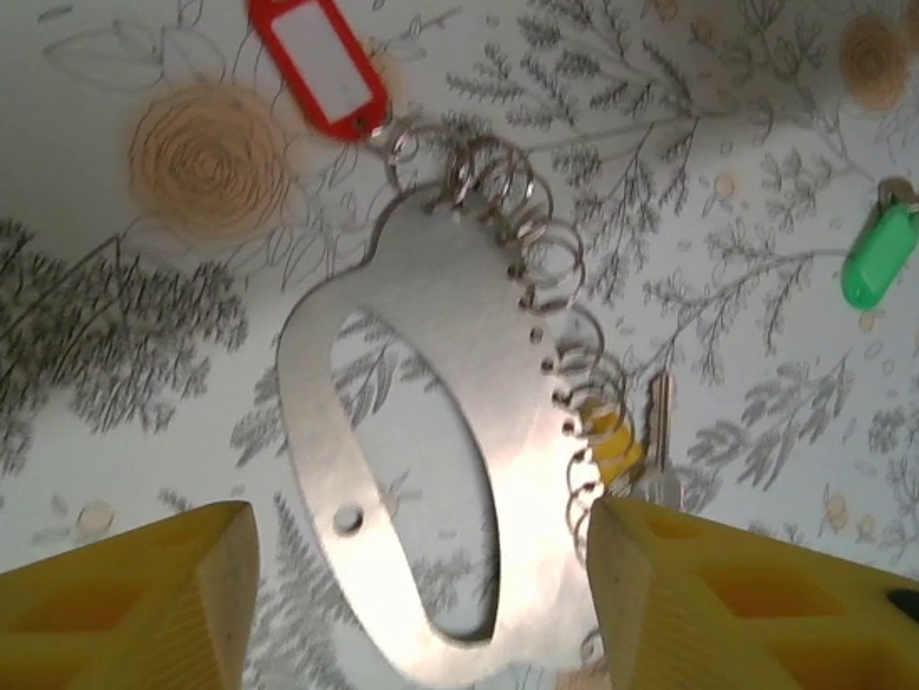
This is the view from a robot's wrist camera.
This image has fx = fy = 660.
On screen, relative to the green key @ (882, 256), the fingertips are lower.
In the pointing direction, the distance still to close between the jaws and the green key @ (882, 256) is 165 mm.
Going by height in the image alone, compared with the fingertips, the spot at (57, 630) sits lower.
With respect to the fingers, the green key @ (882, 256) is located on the right.
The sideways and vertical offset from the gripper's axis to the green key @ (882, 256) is 182 mm right and 27 mm down.
